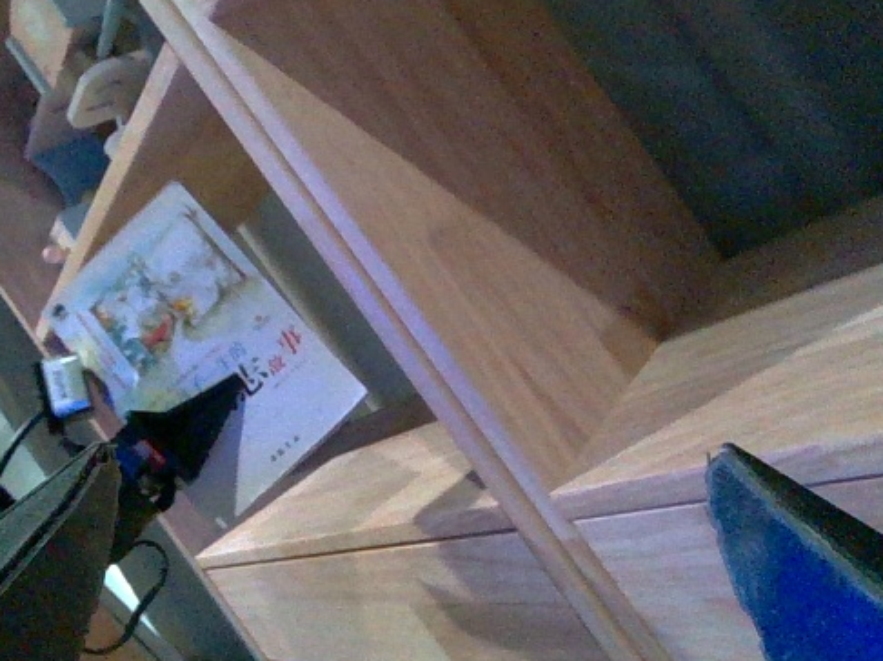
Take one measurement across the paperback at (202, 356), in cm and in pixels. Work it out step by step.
Real span ~ 20.6 cm
Edge pixels: (102, 251), (300, 459)
Apparent span = sqrt((300 - 102)**2 + (459 - 251)**2) = 287 px
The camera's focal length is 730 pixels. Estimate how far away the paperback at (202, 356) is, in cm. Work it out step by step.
Depth = focal length * real span / apparent span = 730 * 20.6 / 287 = 52.4 cm
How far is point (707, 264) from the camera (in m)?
0.563
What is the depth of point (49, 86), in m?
0.626
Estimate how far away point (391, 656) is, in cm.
63.6
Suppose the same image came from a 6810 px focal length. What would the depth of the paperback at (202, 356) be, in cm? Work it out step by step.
Depth = focal length * real span / apparent span = 6810 * 20.6 / 287 = 488.8 cm
